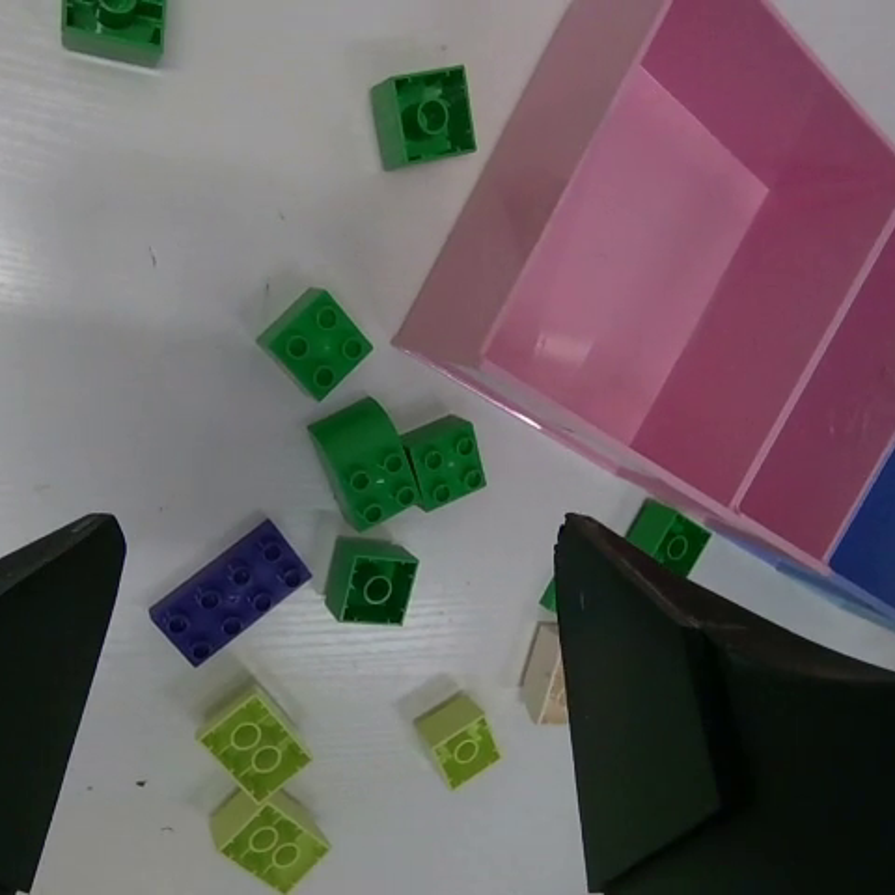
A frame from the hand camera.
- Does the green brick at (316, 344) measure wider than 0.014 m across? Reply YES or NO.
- YES
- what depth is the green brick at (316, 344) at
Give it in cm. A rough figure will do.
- ~28 cm
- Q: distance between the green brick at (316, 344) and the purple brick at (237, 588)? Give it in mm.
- ~106 mm
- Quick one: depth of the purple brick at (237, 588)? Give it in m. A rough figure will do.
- ~0.30 m
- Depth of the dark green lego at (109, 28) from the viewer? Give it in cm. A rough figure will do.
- ~24 cm
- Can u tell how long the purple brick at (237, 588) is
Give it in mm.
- ~61 mm
